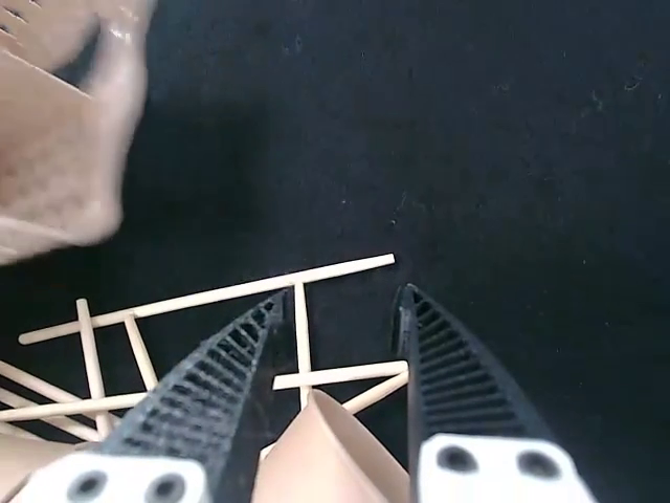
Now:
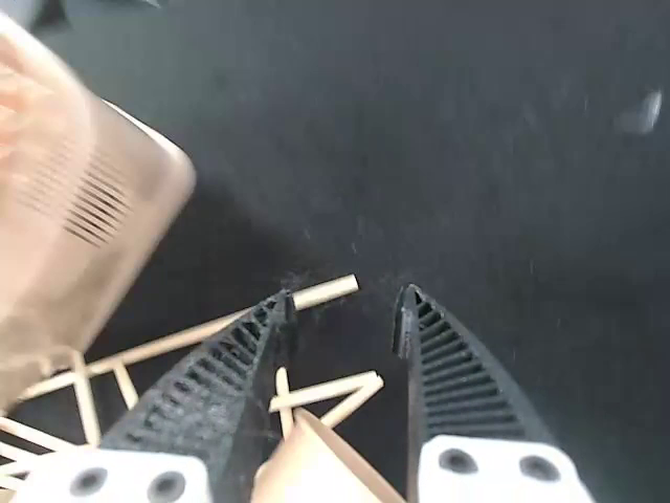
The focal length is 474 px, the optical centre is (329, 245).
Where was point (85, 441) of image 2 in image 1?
[89, 396]
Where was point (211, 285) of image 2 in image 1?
[235, 246]
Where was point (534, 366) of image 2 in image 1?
[575, 372]
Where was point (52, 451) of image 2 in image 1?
[54, 401]
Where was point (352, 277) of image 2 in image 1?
[387, 255]
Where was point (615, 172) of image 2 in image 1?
out of view
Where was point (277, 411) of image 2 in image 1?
[298, 387]
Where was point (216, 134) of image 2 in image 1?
[252, 83]
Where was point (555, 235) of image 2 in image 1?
[613, 236]
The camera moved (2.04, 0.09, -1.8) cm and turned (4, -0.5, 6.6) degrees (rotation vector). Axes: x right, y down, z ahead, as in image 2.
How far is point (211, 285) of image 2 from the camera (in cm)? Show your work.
Same point in image 1: (235, 246)
Lens distortion: small
With the camera's turn undone = (235, 246) rotated by (-4, 0.5, -6.6) degrees = (242, 290)
Shift in x = 242 - 211 = 31 px
Pixels from centre = 242 - 329 = -87 px
Depth = (focal length * move right - pixels from centre * move ahead) / shift = (474 * 2.04 - (-87) * (-1.8)) / 31 = (966.96 - 156.6) / 31 = 810.36 / 31 = 26.1 cm
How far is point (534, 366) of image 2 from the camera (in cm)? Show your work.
Same point in image 1: (575, 372)
Lens distortion: small
With the camera's turn undone = (575, 372) rotated by (-4, 0.5, -6.6) degrees = (600, 378)
Shift in x = 600 - 534 = 66 px
Pixels from centre = 600 - 329 = 271 px
Depth = (focal length * move right - pixels from centre * move ahead) / shift = (474 * 2.04 - 271 * (-1.8)) / 66 = (966.96 - (-487.8)) / 66 = 1454.76 / 66 = 22.0 cm
